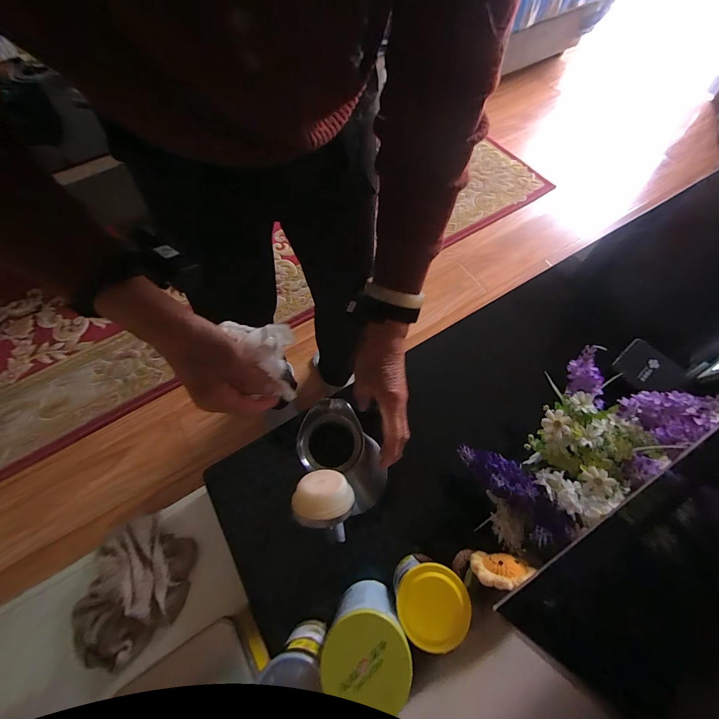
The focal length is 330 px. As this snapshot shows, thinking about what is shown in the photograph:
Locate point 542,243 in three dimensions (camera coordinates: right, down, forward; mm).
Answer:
(820, -520, 1468)

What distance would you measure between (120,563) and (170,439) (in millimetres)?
549

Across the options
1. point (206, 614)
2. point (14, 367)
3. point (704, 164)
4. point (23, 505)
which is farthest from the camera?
point (704, 164)

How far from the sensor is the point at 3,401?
1140 millimetres

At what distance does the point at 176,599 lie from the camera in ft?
1.864

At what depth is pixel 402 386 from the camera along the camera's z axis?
1.316ft

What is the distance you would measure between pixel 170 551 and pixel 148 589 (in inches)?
2.39

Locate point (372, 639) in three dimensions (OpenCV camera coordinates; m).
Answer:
(0.014, 0.307, 0.359)

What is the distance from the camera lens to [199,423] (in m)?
1.102

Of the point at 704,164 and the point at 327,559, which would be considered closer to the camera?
the point at 327,559

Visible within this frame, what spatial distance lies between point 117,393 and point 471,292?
1.366m

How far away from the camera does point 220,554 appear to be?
58.5 centimetres

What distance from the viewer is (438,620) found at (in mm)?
379

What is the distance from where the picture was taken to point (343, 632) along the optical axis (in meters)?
0.365

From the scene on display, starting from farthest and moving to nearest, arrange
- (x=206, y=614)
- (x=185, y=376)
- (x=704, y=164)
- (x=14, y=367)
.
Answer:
(x=704, y=164) > (x=14, y=367) > (x=206, y=614) > (x=185, y=376)

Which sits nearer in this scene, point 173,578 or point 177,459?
point 173,578

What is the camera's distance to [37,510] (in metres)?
1.010

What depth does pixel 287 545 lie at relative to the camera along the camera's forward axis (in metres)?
0.569

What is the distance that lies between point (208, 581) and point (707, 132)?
2.819 metres

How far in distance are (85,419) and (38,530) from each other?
0.340m

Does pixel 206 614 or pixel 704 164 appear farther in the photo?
pixel 704 164

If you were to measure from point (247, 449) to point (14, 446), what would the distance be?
1.036 m

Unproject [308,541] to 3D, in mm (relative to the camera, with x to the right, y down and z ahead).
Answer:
(-90, 323, 581)
